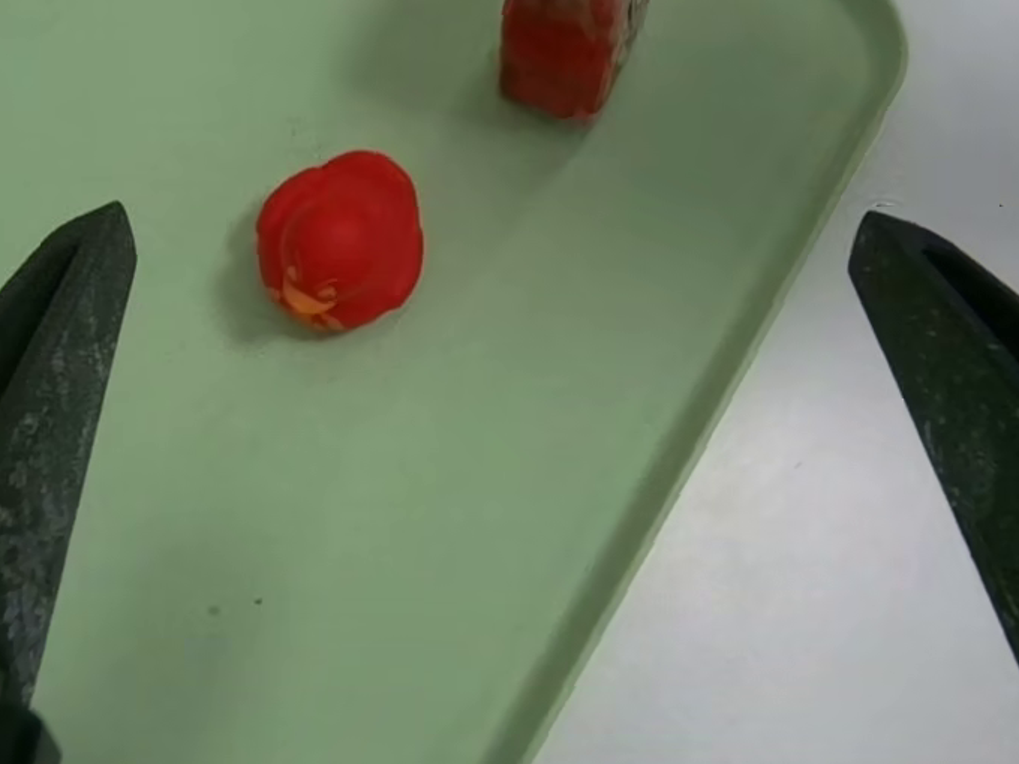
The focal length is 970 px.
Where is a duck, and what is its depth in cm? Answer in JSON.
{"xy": [337, 241], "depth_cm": 24.1}
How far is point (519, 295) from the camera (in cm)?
28.6
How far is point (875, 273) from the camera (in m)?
0.117
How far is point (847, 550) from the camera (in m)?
0.281
